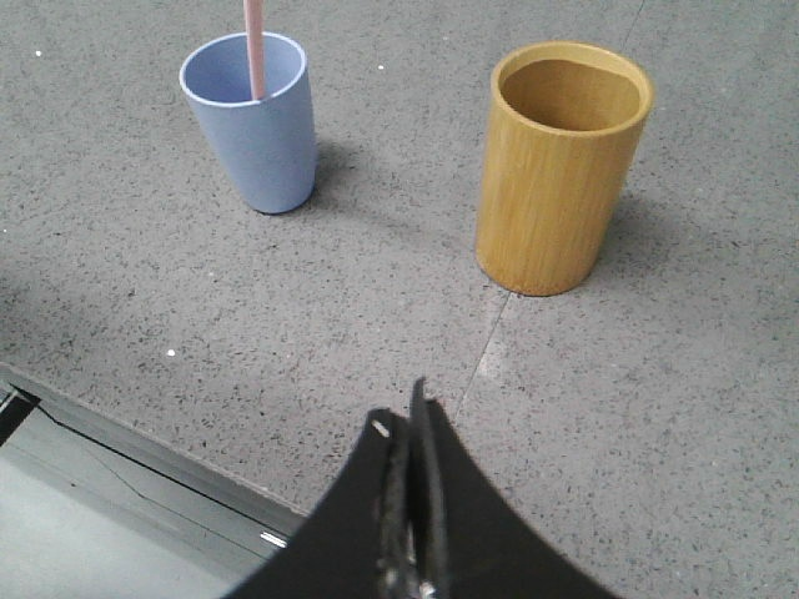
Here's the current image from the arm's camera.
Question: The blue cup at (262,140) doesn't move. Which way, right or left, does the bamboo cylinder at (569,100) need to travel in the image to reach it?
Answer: left

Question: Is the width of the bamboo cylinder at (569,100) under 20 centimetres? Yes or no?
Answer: yes

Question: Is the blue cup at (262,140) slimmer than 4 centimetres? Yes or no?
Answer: no

